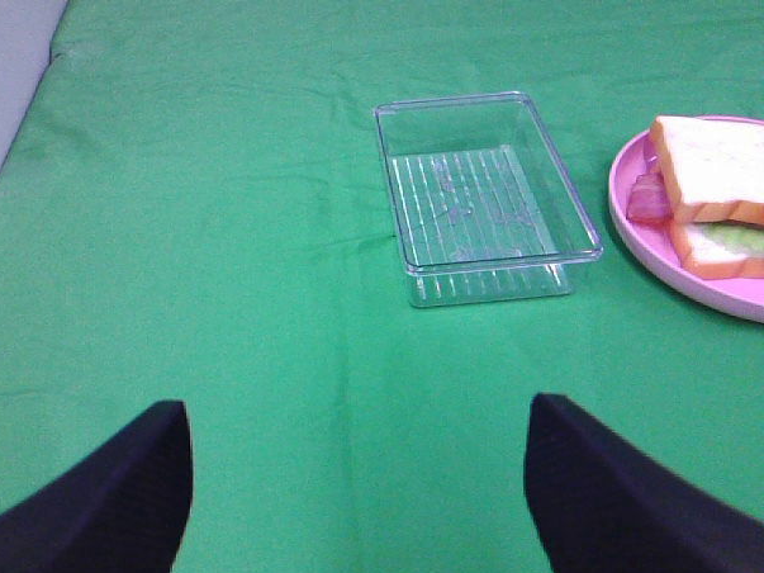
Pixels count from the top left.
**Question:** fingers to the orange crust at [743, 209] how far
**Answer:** Distance is 42.2 cm.

